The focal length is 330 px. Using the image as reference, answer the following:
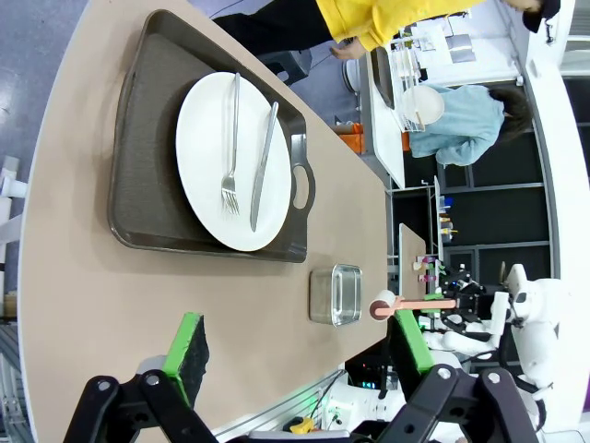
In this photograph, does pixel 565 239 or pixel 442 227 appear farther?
pixel 442 227

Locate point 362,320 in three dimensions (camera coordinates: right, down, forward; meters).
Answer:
(0.204, 0.278, 0.950)

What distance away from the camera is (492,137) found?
168.3cm

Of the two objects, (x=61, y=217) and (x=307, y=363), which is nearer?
(x=61, y=217)

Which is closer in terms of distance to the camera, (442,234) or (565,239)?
(565,239)

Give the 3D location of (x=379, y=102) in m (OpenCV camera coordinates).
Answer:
(0.379, -0.548, 1.385)

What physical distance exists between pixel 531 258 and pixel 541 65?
263.0 centimetres

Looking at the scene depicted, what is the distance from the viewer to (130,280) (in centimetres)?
31.6

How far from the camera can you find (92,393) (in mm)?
84

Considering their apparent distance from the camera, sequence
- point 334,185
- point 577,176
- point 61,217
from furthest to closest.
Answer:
point 577,176 → point 334,185 → point 61,217

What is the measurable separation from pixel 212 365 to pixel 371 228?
30.69 inches

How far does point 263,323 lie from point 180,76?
384mm

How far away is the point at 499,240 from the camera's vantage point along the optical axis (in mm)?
4000

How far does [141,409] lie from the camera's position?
0.294 ft

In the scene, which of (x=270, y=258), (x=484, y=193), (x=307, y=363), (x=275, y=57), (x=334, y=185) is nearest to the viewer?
(x=270, y=258)

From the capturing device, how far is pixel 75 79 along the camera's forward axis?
25.8 cm

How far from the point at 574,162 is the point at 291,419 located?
4336 mm

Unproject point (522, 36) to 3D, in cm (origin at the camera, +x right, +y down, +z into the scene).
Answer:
(285.7, -237.6, 299.0)

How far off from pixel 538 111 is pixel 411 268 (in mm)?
3078

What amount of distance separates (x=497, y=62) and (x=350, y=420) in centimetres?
466.9

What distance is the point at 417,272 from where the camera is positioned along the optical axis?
239.8 centimetres

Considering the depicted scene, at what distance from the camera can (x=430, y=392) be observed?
91 millimetres

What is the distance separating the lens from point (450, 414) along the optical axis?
0.308 ft
